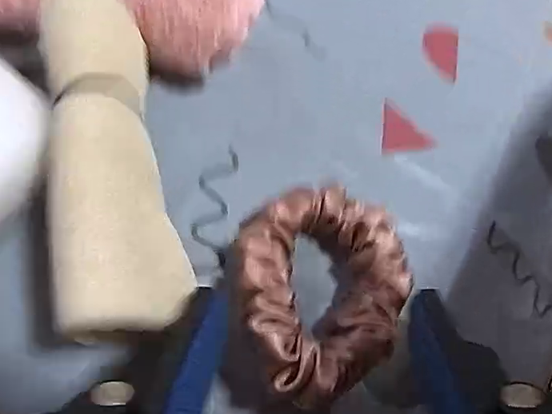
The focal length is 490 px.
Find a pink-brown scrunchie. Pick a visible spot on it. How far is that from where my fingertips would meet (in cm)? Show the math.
Where the fingertips would meet: pixel (312, 298), depth ≈ 13.1 cm
Pink-brown scrunchie: pixel (310, 371), depth ≈ 12.7 cm
Forward = object depth − fingertip depth = 12.7 − 13.1 = -0.4 cm
Right of the fingertips ≈ -0.1 cm
Down from the fingertips ≈ 2.0 cm
Distance = √(forward² + right² + down²) = √((-0.4)² + (-0.1)² + 2.0²) = 2.0 cm
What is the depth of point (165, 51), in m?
0.163
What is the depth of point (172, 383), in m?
0.079
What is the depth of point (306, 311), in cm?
15.8
